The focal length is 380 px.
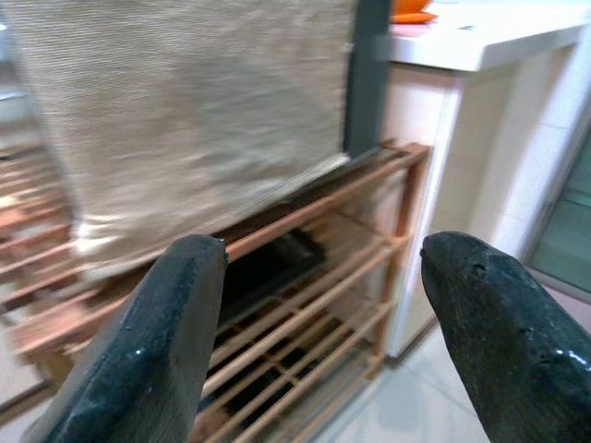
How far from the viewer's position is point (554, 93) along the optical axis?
945 mm

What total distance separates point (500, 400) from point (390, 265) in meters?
0.729

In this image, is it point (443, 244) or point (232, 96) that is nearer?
point (443, 244)

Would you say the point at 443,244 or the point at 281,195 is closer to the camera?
the point at 443,244

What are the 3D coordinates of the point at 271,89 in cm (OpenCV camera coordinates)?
(-2.4, -12.7, 36.7)

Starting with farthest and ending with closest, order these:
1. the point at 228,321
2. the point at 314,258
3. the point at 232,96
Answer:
the point at 314,258 → the point at 228,321 → the point at 232,96

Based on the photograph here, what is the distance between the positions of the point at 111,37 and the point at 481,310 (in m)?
0.283

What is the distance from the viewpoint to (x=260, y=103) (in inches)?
14.35

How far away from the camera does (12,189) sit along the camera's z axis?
0.524 m

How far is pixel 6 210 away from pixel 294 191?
0.363 m

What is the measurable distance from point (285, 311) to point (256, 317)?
46 mm

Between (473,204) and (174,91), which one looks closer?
(174,91)

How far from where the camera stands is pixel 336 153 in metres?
0.483

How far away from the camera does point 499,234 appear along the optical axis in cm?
117.2

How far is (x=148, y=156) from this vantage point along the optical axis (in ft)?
1.003

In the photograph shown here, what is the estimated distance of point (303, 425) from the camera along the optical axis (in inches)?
33.06

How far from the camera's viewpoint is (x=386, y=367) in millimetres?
990

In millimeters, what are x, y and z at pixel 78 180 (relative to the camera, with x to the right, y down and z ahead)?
(-168, -28, 285)

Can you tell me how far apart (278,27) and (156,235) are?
22.3cm

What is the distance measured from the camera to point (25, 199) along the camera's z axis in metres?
0.490

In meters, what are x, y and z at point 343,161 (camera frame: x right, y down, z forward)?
(0.066, -0.073, 0.495)

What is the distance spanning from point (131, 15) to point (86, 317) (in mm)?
239

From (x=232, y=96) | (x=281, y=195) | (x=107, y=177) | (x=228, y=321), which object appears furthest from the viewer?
(x=228, y=321)
